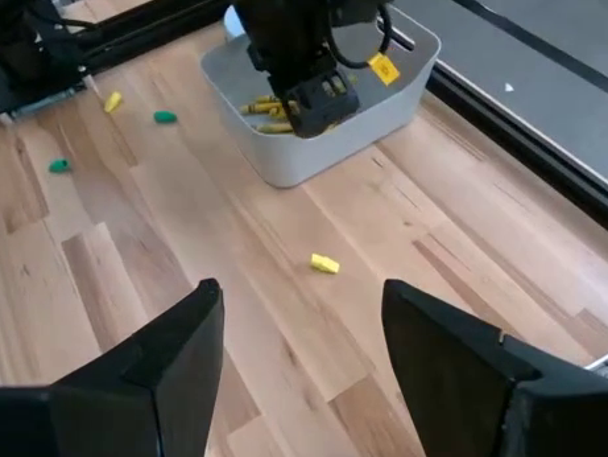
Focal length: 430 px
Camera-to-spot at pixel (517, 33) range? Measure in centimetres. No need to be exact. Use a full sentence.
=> The range from the camera to the spot at pixel (517, 33) is 182 centimetres.
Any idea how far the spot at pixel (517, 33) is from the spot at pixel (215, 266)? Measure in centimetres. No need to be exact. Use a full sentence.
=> The actual distance between the spot at pixel (517, 33) and the spot at pixel (215, 266) is close to 193 centimetres.
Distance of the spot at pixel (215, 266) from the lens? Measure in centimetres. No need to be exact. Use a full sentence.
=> Along the camera's viewing axis, the spot at pixel (215, 266) is 37 centimetres out.
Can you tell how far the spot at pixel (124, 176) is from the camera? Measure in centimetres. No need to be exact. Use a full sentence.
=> From the look of it, the spot at pixel (124, 176) is 42 centimetres from the camera.
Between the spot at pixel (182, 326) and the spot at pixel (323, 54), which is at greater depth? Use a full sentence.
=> Checking the spot at pixel (182, 326) against the spot at pixel (323, 54), the farther from the camera turns out to be the spot at pixel (323, 54).
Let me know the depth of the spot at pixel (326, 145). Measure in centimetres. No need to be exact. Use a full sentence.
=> From the viewpoint of this photo, the spot at pixel (326, 145) is 38 centimetres away.
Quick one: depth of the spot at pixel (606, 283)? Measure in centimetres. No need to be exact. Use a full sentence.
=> The distance between the lens and the spot at pixel (606, 283) is 35 centimetres.
